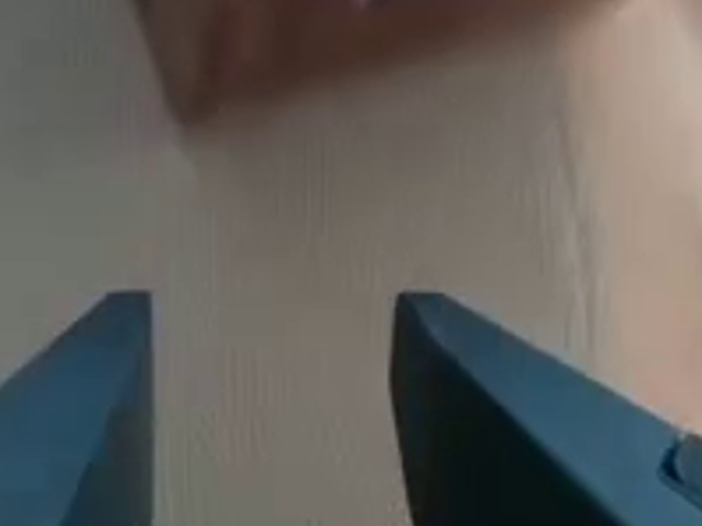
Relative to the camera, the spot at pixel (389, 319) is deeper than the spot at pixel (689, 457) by 0.101 meters.
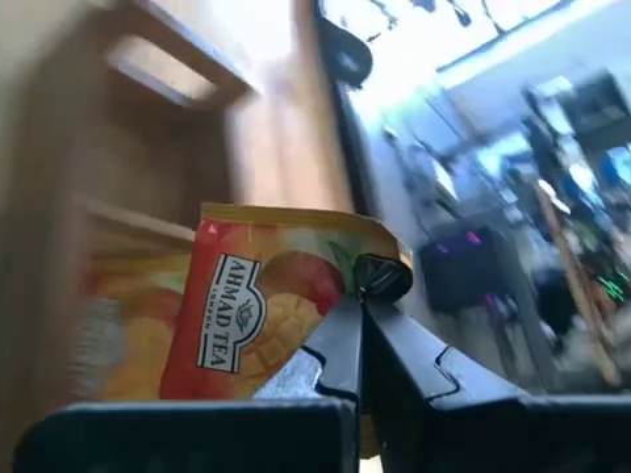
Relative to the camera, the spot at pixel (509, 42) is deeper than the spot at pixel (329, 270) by 3.138 meters.
